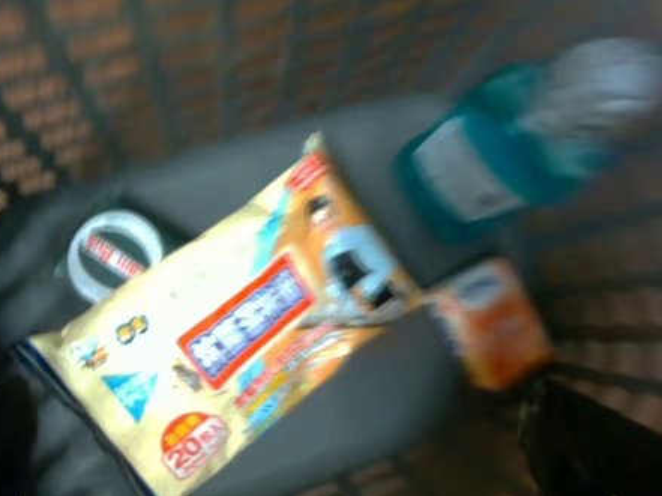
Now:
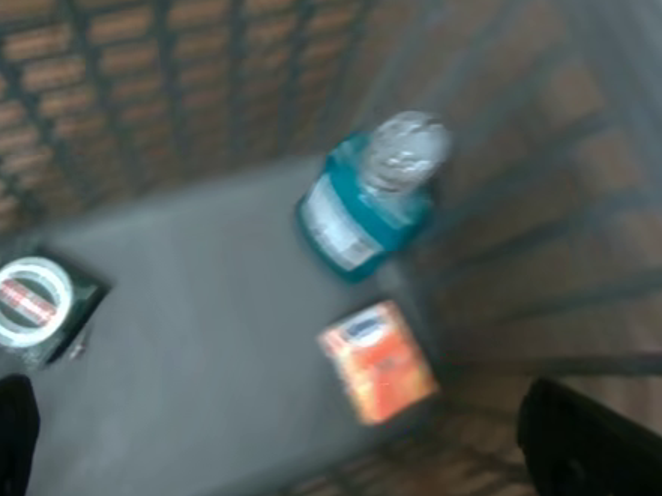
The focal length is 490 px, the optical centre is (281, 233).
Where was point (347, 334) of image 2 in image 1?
[460, 293]
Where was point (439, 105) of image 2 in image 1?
[605, 34]
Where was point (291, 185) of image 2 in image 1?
[396, 130]
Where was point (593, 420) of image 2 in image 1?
on the gripper
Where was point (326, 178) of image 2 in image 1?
[458, 122]
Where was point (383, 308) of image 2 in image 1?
[496, 266]
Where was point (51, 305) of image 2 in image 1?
[142, 263]
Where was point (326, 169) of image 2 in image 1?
[457, 112]
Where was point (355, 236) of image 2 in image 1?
[484, 187]
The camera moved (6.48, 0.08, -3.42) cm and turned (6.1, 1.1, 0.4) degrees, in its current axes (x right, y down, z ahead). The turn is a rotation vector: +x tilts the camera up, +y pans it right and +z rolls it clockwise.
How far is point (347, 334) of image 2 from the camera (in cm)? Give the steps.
Match in image 1: (460, 293)
Lens distortion: small
With the camera's turn undone = (460, 293) rotated by (-6.1, -1.1, -0.4) degrees = (453, 345)
Parallax in x = 453 − 347 = 106 px
Pixels from centre = 453 − 281 = 172 px
Depth = (focal length × move right − pixels from centre × move ahead) ÷ parallax = (490 × 6.48 − 172 × (-3.42)) ÷ 106 = (3175.2 − (-588.24)) ÷ 106 = 3763.44 ÷ 106 = 35.5 cm
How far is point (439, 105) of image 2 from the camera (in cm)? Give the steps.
Match in image 1: (605, 34)
Lens distortion: small
With the camera's turn undone = (605, 34) rotated by (-6.1, -1.1, -0.4) degrees = (579, 92)
Parallax in x = 579 − 439 = 140 px
Pixels from centre = 579 − 281 = 298 px
Depth = (focal length × move right − pixels from centre × move ahead) ÷ parallax = (490 × 6.48 − 298 × (-3.42)) ÷ 140 = (3175.2 − (-1019.16)) ÷ 140 = 4194.36 ÷ 140 = 30.0 cm
